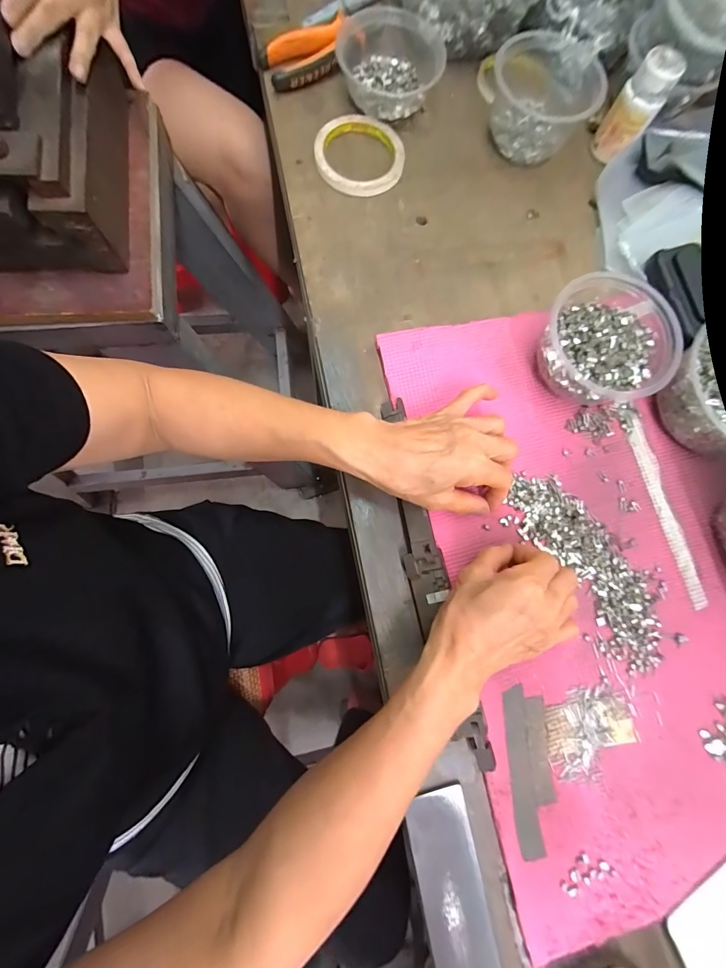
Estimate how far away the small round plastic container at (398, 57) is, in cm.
41.5
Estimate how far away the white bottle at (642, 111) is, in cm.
41.0
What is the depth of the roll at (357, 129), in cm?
41.7
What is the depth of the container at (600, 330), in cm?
35.4
